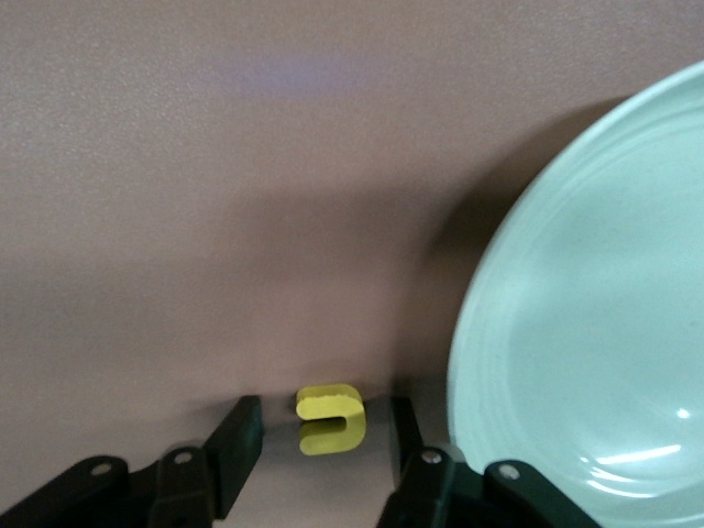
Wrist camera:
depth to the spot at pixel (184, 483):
4.1 inches.
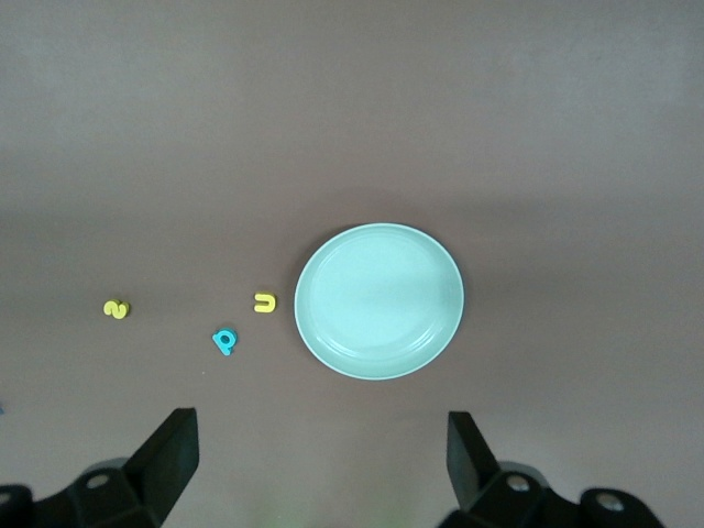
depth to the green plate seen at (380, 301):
20.4 inches.
